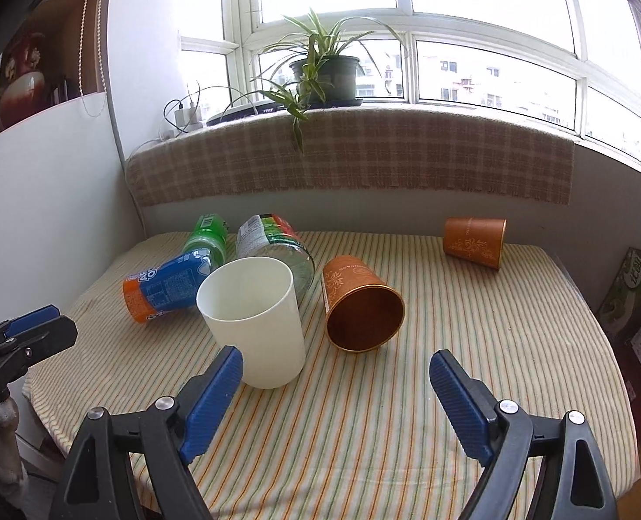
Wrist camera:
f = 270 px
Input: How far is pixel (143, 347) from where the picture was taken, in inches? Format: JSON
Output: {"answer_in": 10.6}
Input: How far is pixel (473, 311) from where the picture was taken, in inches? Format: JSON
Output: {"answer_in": 10.4}
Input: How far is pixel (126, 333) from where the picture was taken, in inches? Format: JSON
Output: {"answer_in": 11.3}
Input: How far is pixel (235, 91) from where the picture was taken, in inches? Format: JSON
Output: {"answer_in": 39.2}
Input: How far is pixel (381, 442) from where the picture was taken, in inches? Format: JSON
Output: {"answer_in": 6.6}
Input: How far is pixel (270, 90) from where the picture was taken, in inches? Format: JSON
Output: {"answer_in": 13.8}
